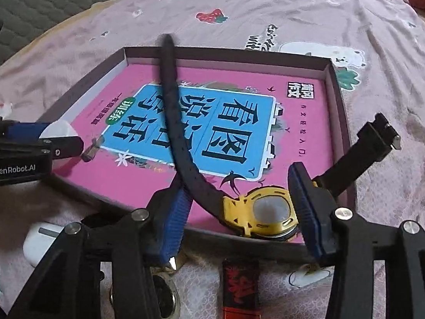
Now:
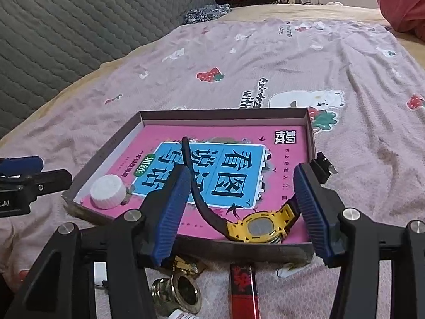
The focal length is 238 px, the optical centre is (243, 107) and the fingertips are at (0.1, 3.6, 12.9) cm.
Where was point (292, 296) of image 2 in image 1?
[307, 312]
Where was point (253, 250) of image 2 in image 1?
[260, 248]
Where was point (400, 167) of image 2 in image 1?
out of view
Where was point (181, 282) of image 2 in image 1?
[155, 283]
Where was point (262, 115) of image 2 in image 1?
[272, 60]
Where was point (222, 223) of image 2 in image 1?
[216, 200]
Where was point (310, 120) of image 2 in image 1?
[333, 72]
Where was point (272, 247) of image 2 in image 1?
[291, 247]
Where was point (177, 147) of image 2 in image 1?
[163, 90]
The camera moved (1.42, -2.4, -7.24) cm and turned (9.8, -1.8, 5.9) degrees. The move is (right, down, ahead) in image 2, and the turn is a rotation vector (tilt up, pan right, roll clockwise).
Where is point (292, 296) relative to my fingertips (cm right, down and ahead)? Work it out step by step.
Same point in image 1: (307, 312)
Lens distortion: noticeable, but triangulation still works here
Corrected for the turn = (307, 312) rotated by (-9.8, 1.8, -5.9) degrees = (356, 389)
Shift in y = 389 - 296 = 93 px
Pixels from centre = 389 - 107 = 282 px
Depth = (focal length · move down - pixels from centre · move ahead) / shift = (238 · (-2.4) - 282 · (-7.24)) / 93 = (-571.2 - (-2041.68)) / 93 = 1470.48 / 93 = 15.8 cm
Right of the camera ≈ 4.3 cm
Down from the camera ≈ 16.8 cm
From the fingertips = (right, down, depth) - fingertips = (4.3, 16.8, 15.8) - (0.1, 3.6, 12.9) = (4.2, 13.2, 2.9) cm
Is that point where the fingertips would close? no
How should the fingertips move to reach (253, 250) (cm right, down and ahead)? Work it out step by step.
Same point in image 1: (260, 248)
Lens distortion: too large to triangulate
Estimated depth ≈ 17.2 cm
Right of the camera ≈ 0.8 cm
Down from the camera ≈ 11.9 cm
From the fingertips = (right, down, depth) - fingertips = (0.8, 11.9, 17.2) - (0.1, 3.6, 12.9) = (0.7, 8.3, 4.3) cm
Is that point where the fingertips would close? no
